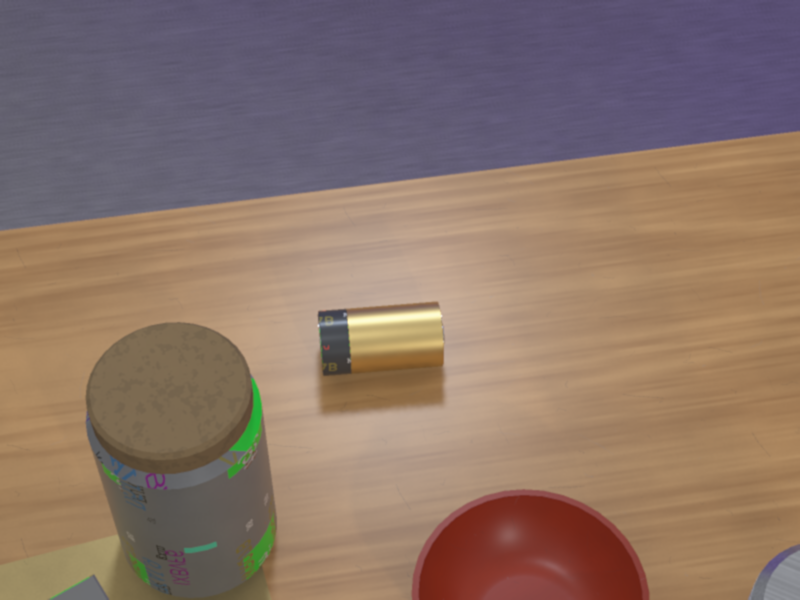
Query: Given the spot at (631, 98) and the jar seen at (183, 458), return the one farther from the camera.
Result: The spot at (631, 98)
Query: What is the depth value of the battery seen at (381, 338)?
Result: ~73.4 centimeters
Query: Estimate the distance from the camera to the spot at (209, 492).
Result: ~60.7 centimeters
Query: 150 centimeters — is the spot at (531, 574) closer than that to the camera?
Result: Yes
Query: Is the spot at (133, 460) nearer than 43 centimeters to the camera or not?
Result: No
